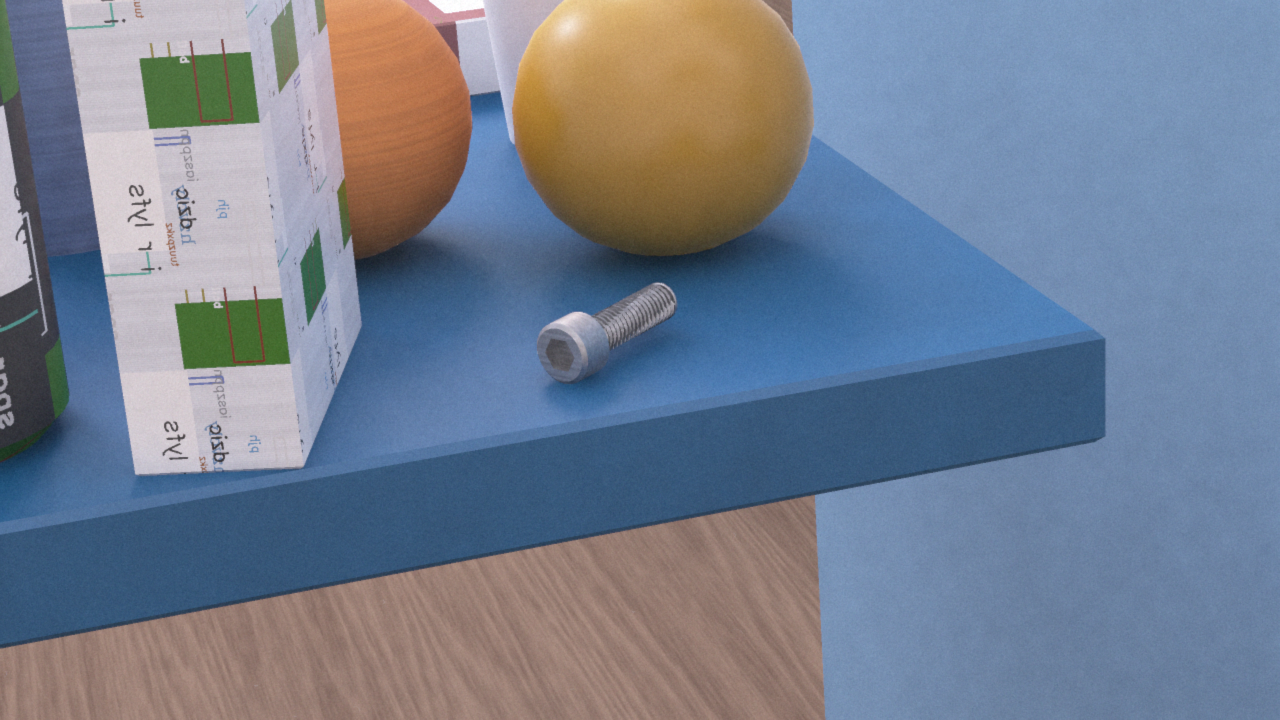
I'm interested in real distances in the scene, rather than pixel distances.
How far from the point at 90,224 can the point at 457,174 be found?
0.114m

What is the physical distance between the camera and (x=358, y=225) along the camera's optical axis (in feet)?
2.172

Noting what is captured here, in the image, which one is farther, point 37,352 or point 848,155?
point 848,155

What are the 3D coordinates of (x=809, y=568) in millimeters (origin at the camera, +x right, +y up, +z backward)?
(130, -160, -1886)

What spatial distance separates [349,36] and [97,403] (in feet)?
0.404

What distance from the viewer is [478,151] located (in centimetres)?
78.7

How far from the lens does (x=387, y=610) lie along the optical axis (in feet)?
6.129

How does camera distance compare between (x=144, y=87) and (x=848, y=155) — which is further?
(x=848, y=155)

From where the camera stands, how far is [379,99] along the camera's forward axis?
0.651 metres

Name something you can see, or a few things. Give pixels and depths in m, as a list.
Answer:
- bolt [601, 333]: 0.589 m

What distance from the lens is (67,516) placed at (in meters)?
0.540

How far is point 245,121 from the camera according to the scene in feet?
1.721

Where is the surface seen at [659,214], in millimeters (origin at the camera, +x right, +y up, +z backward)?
(5, 38, -644)

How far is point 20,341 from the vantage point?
56.1cm

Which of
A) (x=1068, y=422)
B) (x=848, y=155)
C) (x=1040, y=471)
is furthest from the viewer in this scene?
(x=848, y=155)

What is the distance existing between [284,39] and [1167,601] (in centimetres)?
57.6

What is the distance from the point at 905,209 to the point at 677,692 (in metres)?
1.054

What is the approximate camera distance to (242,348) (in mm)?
543
